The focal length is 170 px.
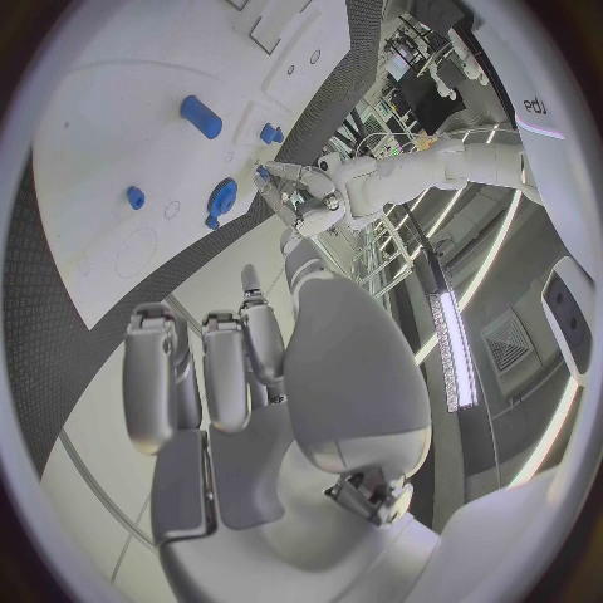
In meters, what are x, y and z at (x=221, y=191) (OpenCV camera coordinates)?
(-0.117, -0.139, 0.232)

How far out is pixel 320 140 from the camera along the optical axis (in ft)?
1.635

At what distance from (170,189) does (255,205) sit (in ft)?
1.118

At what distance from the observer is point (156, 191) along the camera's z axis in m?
0.127

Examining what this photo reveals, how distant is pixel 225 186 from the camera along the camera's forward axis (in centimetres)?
23.3

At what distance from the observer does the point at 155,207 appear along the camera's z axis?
0.140 metres

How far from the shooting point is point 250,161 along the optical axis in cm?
26.0

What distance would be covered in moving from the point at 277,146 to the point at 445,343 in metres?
0.726

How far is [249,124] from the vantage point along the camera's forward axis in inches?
6.92

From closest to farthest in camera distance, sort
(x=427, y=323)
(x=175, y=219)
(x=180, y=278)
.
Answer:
1. (x=175, y=219)
2. (x=180, y=278)
3. (x=427, y=323)

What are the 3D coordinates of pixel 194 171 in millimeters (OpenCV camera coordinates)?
(-123, -126, 161)

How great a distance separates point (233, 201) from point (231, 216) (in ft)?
0.348

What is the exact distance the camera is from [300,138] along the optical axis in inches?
14.51

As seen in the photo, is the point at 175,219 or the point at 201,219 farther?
the point at 201,219

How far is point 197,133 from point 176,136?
27 mm

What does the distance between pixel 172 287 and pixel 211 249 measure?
0.127 m

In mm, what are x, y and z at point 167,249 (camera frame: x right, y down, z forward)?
(-197, -63, 212)

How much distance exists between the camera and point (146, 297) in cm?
22.4

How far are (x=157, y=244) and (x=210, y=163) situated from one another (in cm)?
11.4

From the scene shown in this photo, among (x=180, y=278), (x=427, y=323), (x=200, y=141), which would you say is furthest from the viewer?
(x=427, y=323)

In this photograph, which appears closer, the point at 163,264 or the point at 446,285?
the point at 163,264

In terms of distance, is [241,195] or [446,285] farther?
[446,285]

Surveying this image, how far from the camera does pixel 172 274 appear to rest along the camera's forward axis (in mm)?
275
